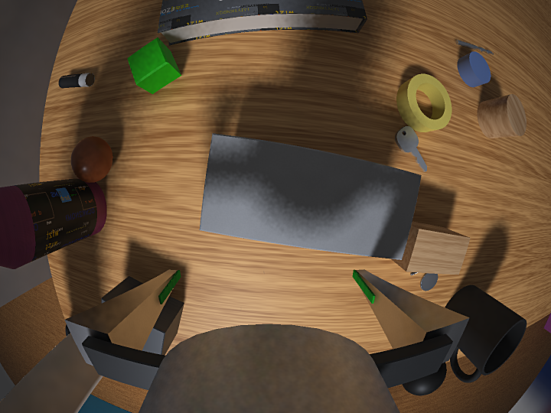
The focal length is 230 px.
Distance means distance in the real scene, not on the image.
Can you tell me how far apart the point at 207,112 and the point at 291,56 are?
8.2cm

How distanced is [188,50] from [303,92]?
0.349 ft

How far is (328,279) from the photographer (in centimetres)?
19.1

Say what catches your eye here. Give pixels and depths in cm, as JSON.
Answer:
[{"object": "ball", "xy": [91, 159], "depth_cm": 14.0}, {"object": "block", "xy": [307, 198], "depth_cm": 12.0}, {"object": "key", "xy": [409, 144], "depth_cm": 17.0}, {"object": "bottle", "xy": [47, 218], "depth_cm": 10.8}, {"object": "coin", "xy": [428, 281], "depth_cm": 19.1}]

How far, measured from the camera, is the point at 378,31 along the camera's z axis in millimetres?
157

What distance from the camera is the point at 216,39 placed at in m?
0.159

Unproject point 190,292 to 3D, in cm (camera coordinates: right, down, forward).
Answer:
(-7.7, 7.8, 19.3)

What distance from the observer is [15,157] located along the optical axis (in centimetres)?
23.3

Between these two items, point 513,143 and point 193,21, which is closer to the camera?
point 193,21

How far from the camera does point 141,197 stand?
180 mm

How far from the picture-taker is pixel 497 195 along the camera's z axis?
180 millimetres

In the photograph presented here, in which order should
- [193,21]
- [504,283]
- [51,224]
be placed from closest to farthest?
[51,224] < [193,21] < [504,283]

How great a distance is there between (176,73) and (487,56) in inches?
13.38

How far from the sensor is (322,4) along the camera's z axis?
13.2 centimetres

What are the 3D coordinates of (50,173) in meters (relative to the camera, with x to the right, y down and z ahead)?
(-0.252, -0.037, 0.175)

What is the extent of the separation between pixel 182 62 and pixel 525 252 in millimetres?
479

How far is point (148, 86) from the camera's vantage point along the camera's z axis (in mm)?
150

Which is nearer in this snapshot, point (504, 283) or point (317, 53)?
point (317, 53)
